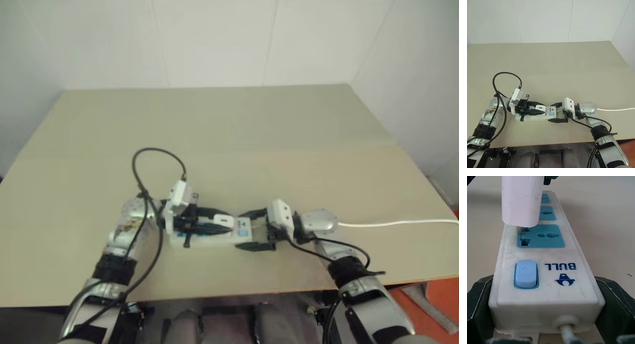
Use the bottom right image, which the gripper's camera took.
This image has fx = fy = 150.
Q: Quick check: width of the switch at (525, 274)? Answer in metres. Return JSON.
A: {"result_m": 0.011}
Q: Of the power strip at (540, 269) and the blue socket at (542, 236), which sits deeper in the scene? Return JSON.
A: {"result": "blue socket"}
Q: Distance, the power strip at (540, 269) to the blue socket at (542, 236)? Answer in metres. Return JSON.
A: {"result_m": 0.037}
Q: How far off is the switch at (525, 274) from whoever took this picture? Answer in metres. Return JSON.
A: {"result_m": 0.074}
